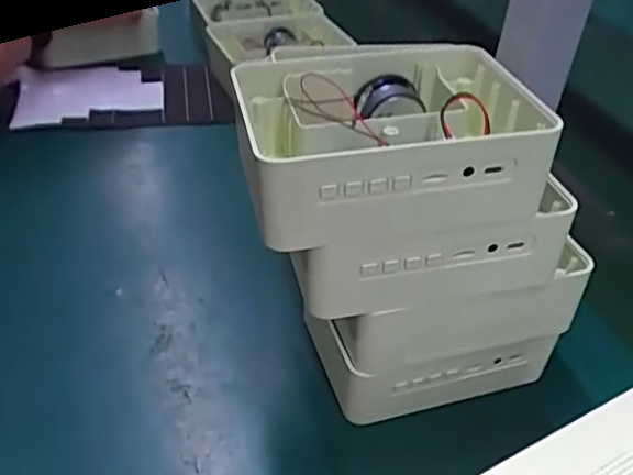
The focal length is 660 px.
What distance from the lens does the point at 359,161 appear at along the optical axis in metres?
0.28

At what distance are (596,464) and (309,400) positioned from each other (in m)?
0.20

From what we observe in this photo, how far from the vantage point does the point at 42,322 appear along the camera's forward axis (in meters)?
0.49

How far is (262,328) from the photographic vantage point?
0.45m

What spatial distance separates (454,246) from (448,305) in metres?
0.04

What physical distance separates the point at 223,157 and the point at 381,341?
23.2 cm

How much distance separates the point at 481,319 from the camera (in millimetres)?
368

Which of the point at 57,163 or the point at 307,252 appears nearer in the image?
the point at 307,252

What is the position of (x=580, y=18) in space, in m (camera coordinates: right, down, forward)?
(0.176, -0.146, 0.442)

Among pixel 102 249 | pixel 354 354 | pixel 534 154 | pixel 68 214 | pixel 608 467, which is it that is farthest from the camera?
pixel 68 214

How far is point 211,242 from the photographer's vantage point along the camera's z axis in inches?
19.43

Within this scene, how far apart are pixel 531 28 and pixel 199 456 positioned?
340 millimetres

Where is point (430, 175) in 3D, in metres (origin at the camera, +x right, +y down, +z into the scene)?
(0.051, -0.028, 0.295)

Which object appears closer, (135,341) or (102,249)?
(135,341)

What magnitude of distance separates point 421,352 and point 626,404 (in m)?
0.11

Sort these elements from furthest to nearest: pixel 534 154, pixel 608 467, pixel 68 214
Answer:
pixel 68 214
pixel 534 154
pixel 608 467

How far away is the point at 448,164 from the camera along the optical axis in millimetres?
295

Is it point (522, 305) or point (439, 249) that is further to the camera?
point (522, 305)

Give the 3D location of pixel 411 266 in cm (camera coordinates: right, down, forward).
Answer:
(4.7, 1.4, 32.5)

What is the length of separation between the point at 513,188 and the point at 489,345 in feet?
0.38

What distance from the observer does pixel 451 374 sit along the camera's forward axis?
1.291 ft

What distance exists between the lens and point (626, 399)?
0.941 ft

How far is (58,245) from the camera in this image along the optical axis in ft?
1.90
